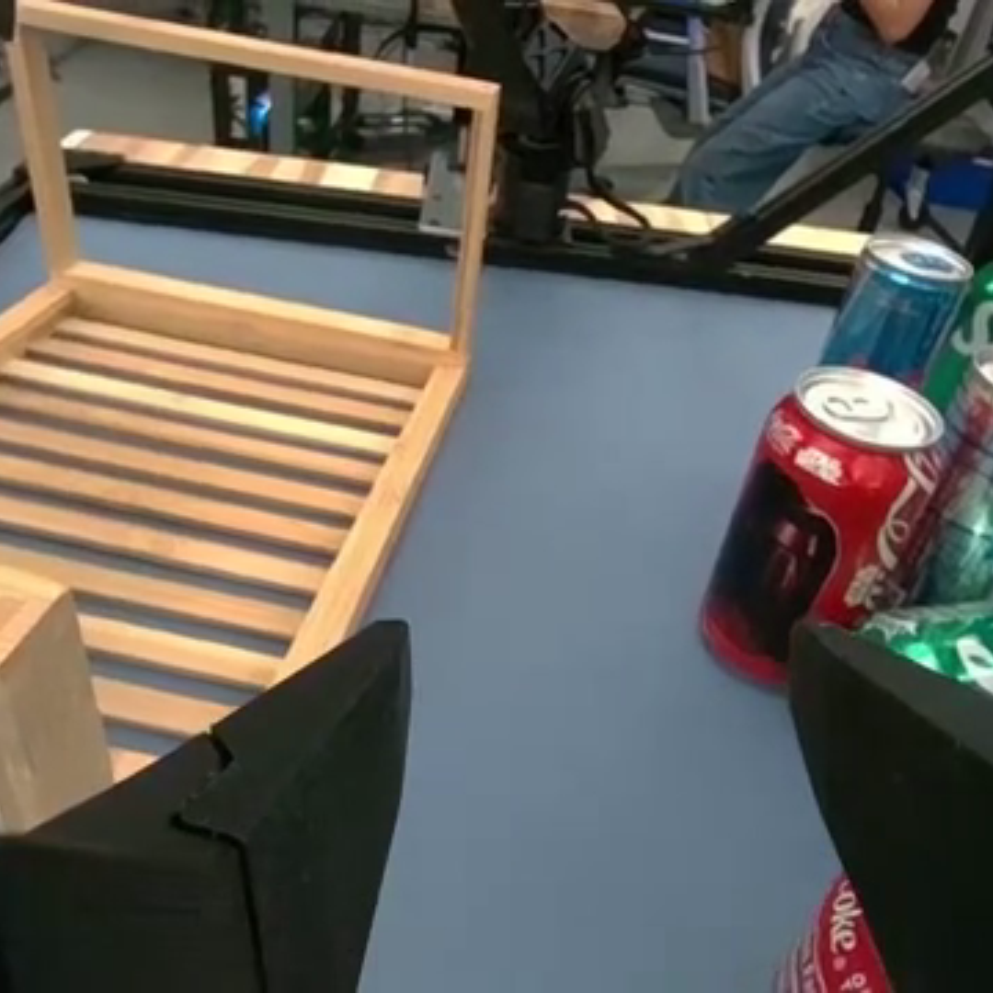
Operator: Measured horizontally, which side edge of the photo is a longer distance from the blue-tabbed can seen at [911, 274]: left or right? Answer in JSON.
Robot: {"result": "left"}
Operator: When handing tools across in bottom-to-top image order, which of the red can seen at [845, 470] or the blue-tabbed can seen at [911, 274] passes over last? Answer in JSON.
Robot: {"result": "the blue-tabbed can"}
